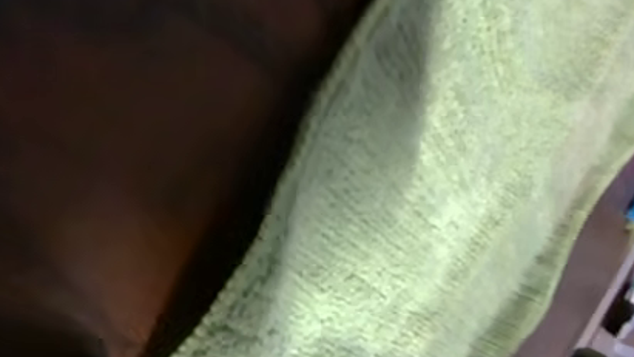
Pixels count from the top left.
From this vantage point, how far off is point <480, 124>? 168 millimetres
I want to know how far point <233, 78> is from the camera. 91 millimetres
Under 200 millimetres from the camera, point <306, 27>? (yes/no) Yes
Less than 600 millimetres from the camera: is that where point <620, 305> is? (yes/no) No
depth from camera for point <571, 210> 337 millimetres
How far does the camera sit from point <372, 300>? 168 millimetres
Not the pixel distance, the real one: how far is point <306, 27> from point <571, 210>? 301 millimetres
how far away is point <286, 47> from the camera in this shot 97 millimetres
